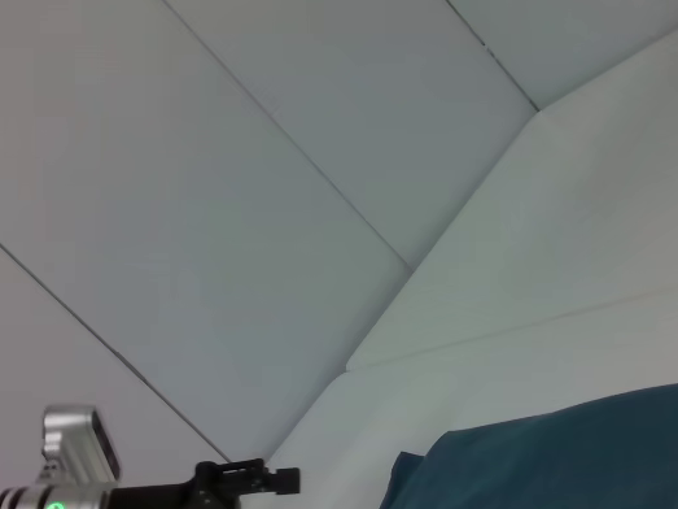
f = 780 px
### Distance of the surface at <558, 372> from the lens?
24.4 inches

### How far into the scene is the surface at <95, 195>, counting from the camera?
38.8 inches

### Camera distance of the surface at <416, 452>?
27.4 inches

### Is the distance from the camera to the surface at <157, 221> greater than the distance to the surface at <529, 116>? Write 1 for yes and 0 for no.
0

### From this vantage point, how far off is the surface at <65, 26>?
39.8 inches

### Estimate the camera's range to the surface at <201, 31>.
43.5 inches

